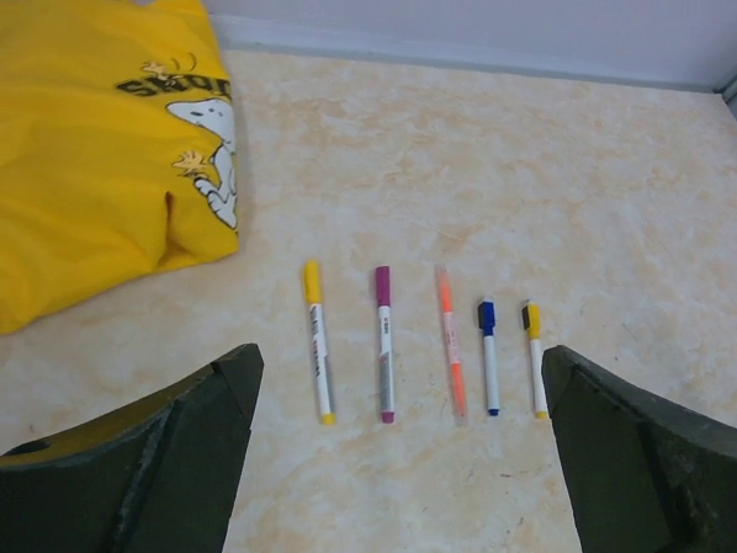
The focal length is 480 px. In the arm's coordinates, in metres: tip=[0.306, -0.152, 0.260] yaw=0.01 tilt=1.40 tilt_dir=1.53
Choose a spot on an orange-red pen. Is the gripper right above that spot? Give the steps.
Orange-red pen: pixel (450, 335)
Spot straight below the gripper: (322, 482)
Offset right in the image ≈ 0.101 m
Offset up in the image ≈ 0.126 m
Image right, in the arm's axes = (cos(yaw), sin(yaw)) = (cos(0.01), sin(0.01)) = (1.000, 0.010)
Image up, in the arm's axes = (-sin(yaw), cos(yaw)) = (-0.010, 1.000)
Move = offset right × image right + offset up × image up = 0.101 × (1.000, 0.010) + 0.126 × (-0.010, 1.000) = (0.100, 0.127) m
New position = tip + move = (0.306, -0.152) + (0.100, 0.127) = (0.406, -0.025) m
Distance to move = √(0.100² + 0.127²) = 0.162 m
Lined up (within 0.02 m)? 0.162 ≥ 0.02, so no
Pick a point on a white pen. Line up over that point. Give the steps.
White pen: pixel (486, 313)
Spot straight below the gripper: (322, 482)
Offset right in the image ≈ 0.136 m
Offset up in the image ≈ 0.150 m
Image right, in the arm's axes = (cos(yaw), sin(yaw)) = (cos(0.01), sin(0.01)) = (1.000, 0.010)
Image up, in the arm's axes = (-sin(yaw), cos(yaw)) = (-0.010, 1.000)
Move = offset right × image right + offset up × image up = 0.136 × (1.000, 0.010) + 0.150 × (-0.010, 1.000) = (0.135, 0.151) m
New position = tip + move = (0.306, -0.152) + (0.135, 0.151) = (0.441, -0.001) m
Distance to move = √(0.135² + 0.151²) = 0.203 m
Already lined up (within 0.02 m)? 0.203 ≥ 0.02, so no
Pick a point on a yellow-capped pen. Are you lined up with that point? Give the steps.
Yellow-capped pen: pixel (313, 294)
Spot straight below the gripper: (322, 482)
Offset right in the image ≈ -0.022 m
Offset up in the image ≈ 0.146 m
Image right, in the arm's axes = (cos(yaw), sin(yaw)) = (cos(0.01), sin(0.01)) = (1.000, 0.010)
Image up, in the arm's axes = (-sin(yaw), cos(yaw)) = (-0.010, 1.000)
Move = offset right × image right + offset up × image up = -0.022 × (1.000, 0.010) + 0.146 × (-0.010, 1.000) = (-0.023, 0.146) m
New position = tip + move = (0.306, -0.152) + (-0.023, 0.146) = (0.283, -0.006) m
Distance to move = √((-0.023)² + 0.146²) = 0.148 m
Lined up (within 0.02 m)? 0.148 ≥ 0.02, so no
